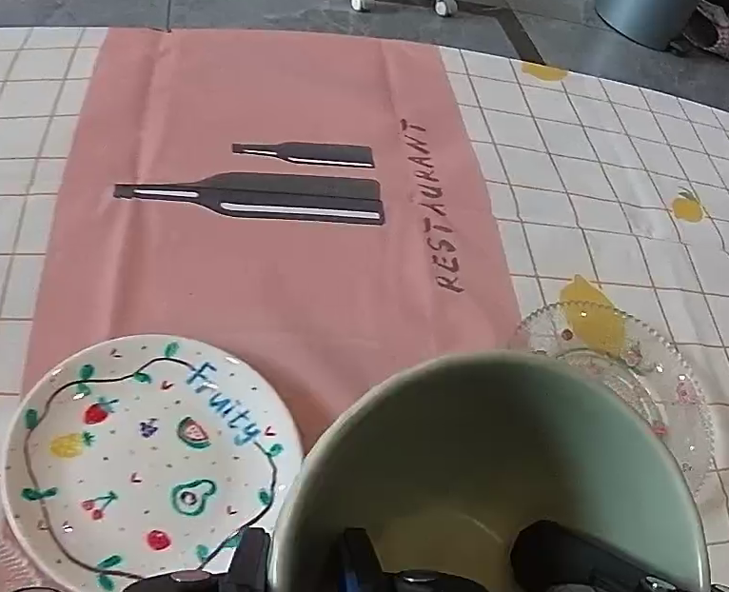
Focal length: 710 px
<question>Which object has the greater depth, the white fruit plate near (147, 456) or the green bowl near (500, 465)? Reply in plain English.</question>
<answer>Of the white fruit plate near (147, 456) and the green bowl near (500, 465), the one with the larger depth is the white fruit plate.</answer>
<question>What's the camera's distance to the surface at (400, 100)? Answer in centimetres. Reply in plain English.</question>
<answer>From where the picture was taken, the surface at (400, 100) is about 55.3 cm away.</answer>
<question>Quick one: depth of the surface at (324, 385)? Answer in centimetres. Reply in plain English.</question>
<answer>Seen from the camera, the surface at (324, 385) lies at a depth of 37.6 cm.</answer>
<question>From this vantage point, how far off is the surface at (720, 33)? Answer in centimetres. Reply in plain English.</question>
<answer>The estimated depth of the surface at (720, 33) from the camera is 166.6 cm.</answer>
